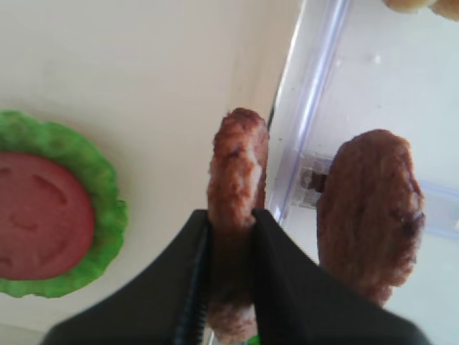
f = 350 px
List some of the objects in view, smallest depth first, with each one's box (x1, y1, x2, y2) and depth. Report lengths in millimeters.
green lettuce leaf: [0, 111, 128, 298], 202 mm
red tomato slice: [0, 152, 95, 280], 204 mm
clear plastic container: [268, 0, 459, 344], 212 mm

